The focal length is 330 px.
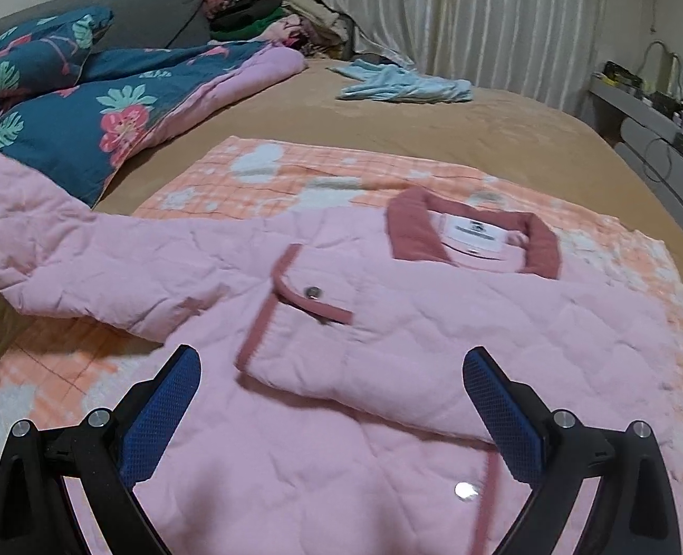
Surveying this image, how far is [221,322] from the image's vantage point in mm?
265

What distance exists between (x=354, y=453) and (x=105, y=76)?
973 millimetres

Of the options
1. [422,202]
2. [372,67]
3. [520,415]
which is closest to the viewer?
[520,415]

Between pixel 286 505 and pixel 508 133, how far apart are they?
95.2cm

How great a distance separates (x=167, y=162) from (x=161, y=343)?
0.459 meters

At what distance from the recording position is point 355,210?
40.6 centimetres

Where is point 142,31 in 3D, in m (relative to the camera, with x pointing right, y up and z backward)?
(-0.966, 1.181, -1.004)

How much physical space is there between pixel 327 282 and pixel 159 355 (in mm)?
163

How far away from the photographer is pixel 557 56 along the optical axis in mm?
1632

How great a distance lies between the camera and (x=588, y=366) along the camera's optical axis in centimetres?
22.0

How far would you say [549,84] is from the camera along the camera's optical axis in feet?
5.968

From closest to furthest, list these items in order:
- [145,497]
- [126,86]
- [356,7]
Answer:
[145,497] < [126,86] < [356,7]

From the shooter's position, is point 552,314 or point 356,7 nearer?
point 552,314

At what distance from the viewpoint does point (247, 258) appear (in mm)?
327

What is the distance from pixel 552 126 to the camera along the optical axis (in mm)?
908

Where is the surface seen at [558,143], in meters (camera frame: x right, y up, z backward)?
(0.675, 0.400, -0.771)

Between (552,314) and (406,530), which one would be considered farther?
(552,314)

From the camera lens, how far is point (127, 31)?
3.026 feet

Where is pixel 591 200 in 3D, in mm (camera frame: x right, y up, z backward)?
(543, 158, -532)

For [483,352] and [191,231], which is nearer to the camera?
[483,352]

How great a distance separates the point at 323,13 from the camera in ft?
5.290

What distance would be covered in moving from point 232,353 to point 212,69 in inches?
34.31

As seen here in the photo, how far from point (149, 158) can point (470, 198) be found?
649mm
